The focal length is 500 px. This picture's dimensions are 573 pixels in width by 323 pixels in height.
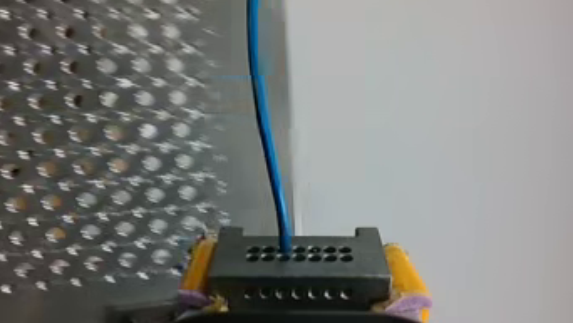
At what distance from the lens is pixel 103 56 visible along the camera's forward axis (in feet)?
1.009

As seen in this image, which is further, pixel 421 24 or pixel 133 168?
pixel 421 24

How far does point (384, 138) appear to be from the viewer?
13.87 inches

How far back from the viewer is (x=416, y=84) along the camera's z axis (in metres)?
0.357

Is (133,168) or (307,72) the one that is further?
(307,72)

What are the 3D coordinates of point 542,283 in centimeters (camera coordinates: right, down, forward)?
(21.0, 10.1, 41.1)

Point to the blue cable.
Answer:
(267, 136)

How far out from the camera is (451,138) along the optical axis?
0.370 metres

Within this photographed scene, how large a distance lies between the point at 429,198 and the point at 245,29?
0.176 m

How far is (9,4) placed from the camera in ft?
0.968

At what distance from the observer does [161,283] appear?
12.79 inches

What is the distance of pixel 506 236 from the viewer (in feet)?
1.298

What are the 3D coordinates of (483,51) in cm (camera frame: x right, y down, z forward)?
(14.4, -8.1, 37.2)

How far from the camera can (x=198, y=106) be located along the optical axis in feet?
1.055

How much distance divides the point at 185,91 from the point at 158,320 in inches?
5.84

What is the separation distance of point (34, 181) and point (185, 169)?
8.8cm

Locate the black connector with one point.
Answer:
[297,276]

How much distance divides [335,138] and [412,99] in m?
0.063

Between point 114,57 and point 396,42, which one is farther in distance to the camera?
point 396,42
